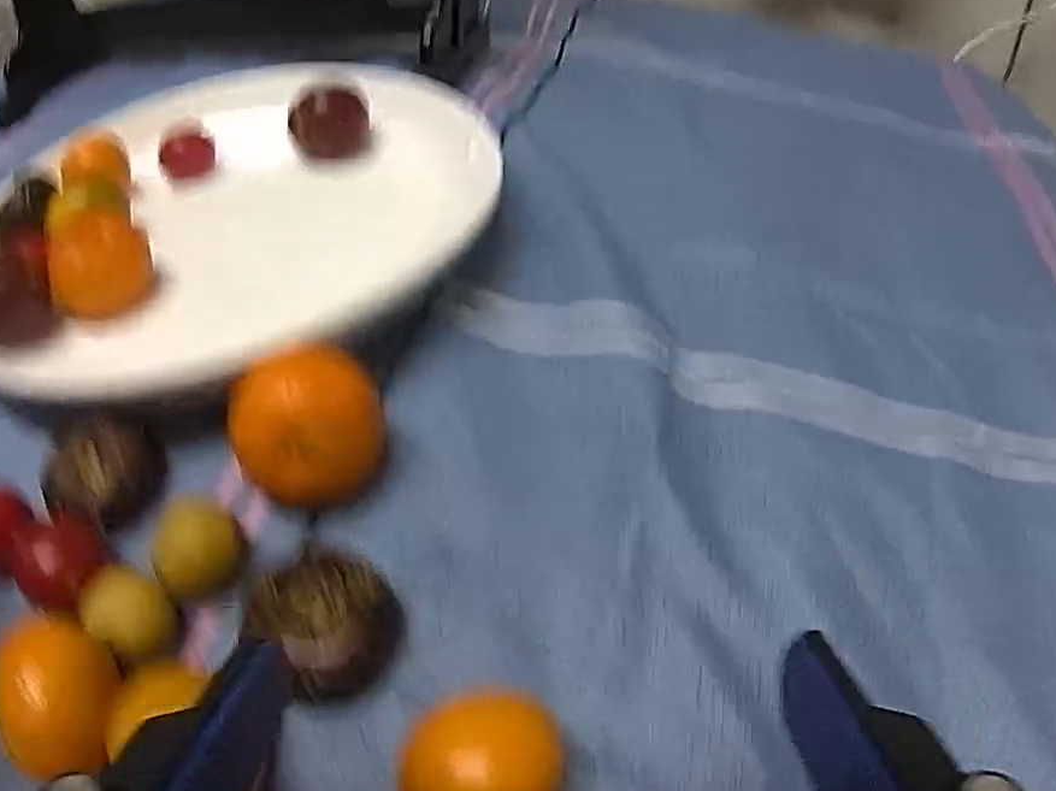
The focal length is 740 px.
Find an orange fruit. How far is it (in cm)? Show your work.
Location: (306, 415)
Edge pixels: (290, 351), (321, 505)
Span in the image = sqrt((321 - 290)^2 + (505 - 351)^2) = 157 px
True span ≈ 4.4 cm
Depth = focal length * true span / span in the image = 740 * 4.4 / 157 = 20.7 cm
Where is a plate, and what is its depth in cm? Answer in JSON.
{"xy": [273, 253], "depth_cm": 29.2}
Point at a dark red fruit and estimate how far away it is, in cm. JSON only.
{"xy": [326, 117], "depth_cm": 32.0}
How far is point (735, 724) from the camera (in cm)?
17.5
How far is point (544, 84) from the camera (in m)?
0.433
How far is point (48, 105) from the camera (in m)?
0.426
